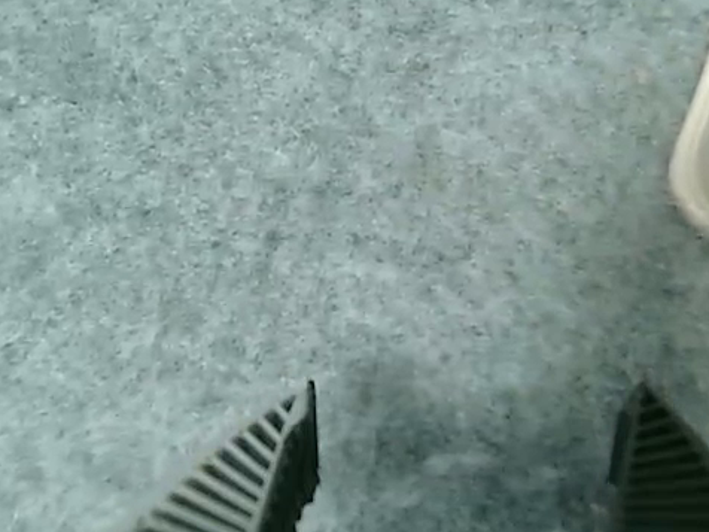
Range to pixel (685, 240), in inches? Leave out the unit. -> 5.5
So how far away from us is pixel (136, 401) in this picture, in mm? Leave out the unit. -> 132
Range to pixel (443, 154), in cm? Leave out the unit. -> 14.5
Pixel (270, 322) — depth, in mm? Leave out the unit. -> 136
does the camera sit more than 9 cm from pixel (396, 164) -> Yes
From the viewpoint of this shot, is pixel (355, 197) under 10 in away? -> Yes
